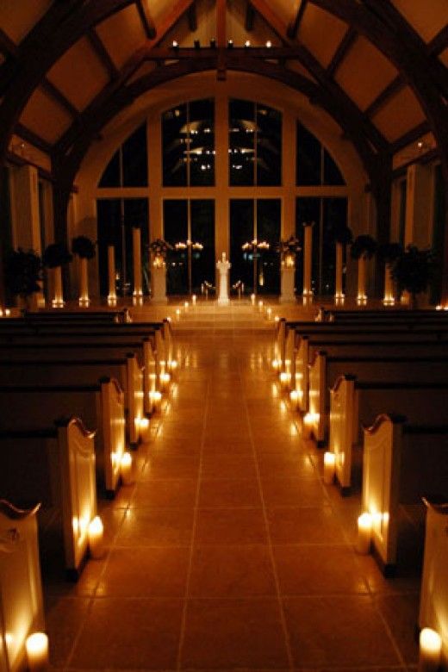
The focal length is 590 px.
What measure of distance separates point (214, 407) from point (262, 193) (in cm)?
1279

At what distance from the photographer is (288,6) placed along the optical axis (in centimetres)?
1299

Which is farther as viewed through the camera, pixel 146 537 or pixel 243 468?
pixel 243 468

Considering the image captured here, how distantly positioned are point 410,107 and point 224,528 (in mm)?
11928

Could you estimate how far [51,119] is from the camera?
553 inches

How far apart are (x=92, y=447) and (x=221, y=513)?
0.94 meters

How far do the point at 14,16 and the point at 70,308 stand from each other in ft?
20.5

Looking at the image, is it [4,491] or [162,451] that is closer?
[4,491]

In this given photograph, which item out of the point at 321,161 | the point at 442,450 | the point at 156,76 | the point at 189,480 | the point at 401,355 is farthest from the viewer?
the point at 321,161

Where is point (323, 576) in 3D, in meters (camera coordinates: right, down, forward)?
(0.49, 1.18, 2.90)

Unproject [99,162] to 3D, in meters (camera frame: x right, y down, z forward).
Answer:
(-3.72, -5.19, 17.66)

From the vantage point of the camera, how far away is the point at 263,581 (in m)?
2.86

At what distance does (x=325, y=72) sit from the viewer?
14.0 meters

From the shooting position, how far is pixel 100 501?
3.84 metres

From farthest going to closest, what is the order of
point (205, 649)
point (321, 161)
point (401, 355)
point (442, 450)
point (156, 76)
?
point (321, 161) > point (156, 76) > point (401, 355) > point (442, 450) > point (205, 649)

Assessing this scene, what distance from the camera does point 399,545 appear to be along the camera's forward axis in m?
3.18

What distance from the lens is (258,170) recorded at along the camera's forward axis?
17.9 metres

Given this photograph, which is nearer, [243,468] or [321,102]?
[243,468]

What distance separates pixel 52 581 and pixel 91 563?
0.24 meters

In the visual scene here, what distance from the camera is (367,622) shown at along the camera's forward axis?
2533 mm

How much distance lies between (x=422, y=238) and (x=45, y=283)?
950 cm

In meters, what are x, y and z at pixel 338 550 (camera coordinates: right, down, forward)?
(0.61, 1.15, 3.17)

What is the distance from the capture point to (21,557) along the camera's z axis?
2154 mm
